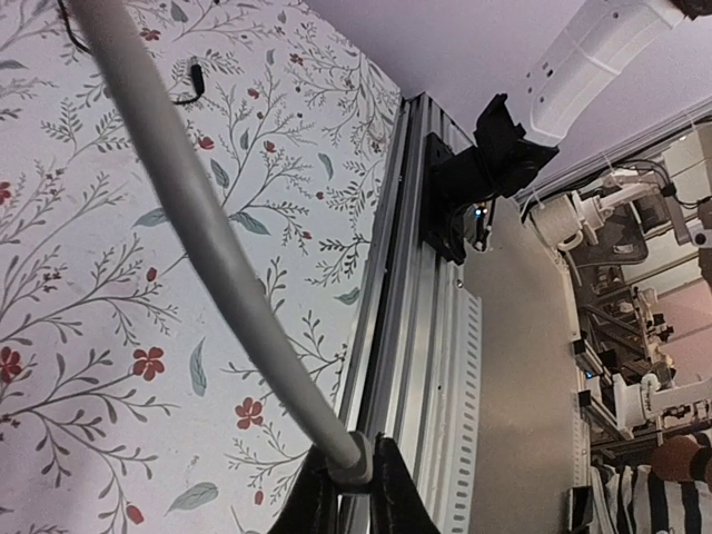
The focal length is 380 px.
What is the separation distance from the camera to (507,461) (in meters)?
0.355

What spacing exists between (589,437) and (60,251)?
0.817m

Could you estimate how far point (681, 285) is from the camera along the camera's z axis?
2.589 m

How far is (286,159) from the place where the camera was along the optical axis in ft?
0.966

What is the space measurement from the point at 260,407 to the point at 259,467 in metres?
0.035

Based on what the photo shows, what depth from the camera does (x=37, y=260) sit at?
0.473ft

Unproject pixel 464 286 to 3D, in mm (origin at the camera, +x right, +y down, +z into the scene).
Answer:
(125, 28, 411)

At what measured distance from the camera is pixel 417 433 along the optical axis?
279 mm

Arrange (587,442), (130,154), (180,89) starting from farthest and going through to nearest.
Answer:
(587,442), (180,89), (130,154)

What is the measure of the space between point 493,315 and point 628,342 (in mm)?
3207

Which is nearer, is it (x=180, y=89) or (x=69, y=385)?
(x=69, y=385)

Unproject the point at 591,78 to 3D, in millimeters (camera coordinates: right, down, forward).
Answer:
(209, -160, 260)

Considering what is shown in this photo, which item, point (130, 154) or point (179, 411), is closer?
point (179, 411)

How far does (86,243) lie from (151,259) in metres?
0.039

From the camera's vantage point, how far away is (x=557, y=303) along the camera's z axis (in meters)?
0.666

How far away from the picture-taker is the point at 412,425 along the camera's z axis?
0.279 meters

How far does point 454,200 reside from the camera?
43.2 cm

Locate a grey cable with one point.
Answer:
(200, 211)
